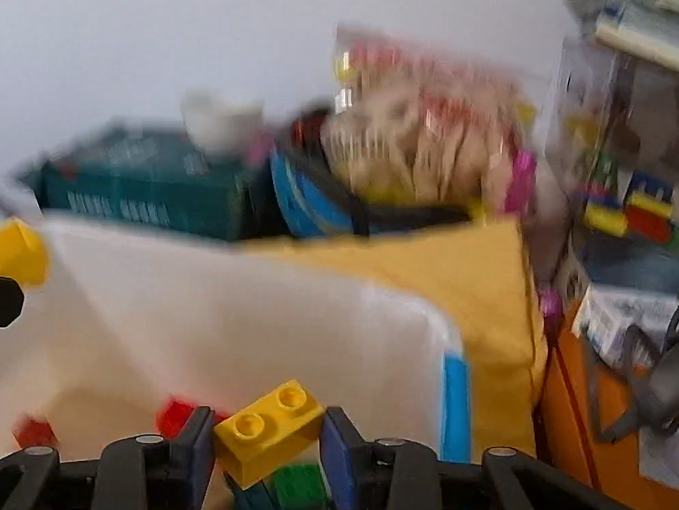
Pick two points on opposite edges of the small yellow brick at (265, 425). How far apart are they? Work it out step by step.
True size ~ 1.9 cm
Endpoints: (252, 403), (287, 462)
Size in the image = sqrt((287 - 252)**2 + (462 - 403)**2) = 69 px
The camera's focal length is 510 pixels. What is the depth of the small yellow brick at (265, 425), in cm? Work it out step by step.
Depth = focal length * true size / size in the image = 510 * 1.9 / 69 = 14.0 cm
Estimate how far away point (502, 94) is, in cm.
50.4
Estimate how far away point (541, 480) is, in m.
0.076
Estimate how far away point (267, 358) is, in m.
0.305
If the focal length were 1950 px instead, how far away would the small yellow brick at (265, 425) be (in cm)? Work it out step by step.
Depth = focal length * true size / size in the image = 1950 * 1.9 / 69 = 53.7 cm
